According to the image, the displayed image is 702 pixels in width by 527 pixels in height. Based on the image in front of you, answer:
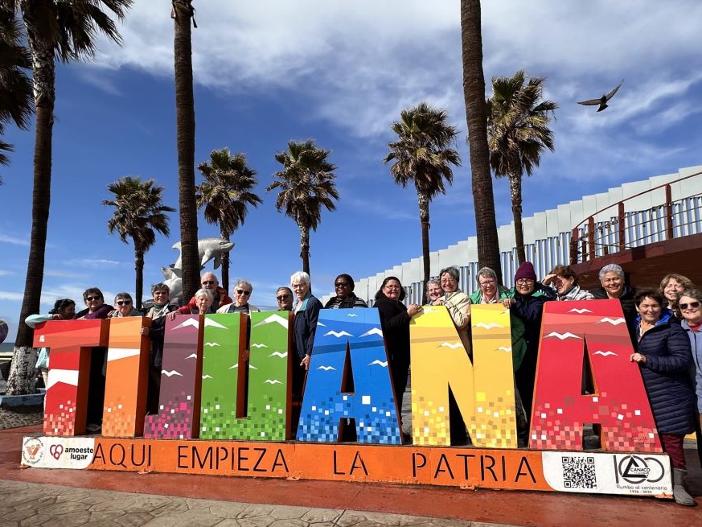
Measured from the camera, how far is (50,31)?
10.5 meters

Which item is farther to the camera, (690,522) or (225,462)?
(225,462)

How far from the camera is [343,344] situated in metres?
4.28

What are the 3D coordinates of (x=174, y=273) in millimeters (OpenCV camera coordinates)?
(-7666, 419, 20503)

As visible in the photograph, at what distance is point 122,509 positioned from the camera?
3486 mm

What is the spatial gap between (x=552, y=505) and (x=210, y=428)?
9.78 ft

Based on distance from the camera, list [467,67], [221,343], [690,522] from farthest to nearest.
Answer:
[467,67] → [221,343] → [690,522]

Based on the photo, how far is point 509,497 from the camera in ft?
11.4

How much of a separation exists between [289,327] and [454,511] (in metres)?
2.11

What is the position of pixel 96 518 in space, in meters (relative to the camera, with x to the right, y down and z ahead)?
(-1.80, 1.81, 3.34)

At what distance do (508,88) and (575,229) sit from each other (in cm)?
911

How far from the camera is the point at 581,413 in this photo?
3642 millimetres

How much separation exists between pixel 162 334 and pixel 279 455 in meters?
1.89

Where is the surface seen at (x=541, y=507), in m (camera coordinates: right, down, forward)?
(1.34, 1.72, 3.26)

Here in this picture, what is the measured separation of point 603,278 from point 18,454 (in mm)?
6708

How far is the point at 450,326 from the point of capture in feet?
13.5

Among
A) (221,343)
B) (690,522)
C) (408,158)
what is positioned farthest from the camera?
(408,158)

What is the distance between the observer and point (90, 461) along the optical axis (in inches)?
183

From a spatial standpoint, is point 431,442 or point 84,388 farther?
point 84,388

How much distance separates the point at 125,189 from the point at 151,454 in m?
27.2

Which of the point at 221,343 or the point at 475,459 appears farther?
the point at 221,343

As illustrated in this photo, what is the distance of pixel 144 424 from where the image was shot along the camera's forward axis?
15.5ft

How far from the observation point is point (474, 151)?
25.1ft
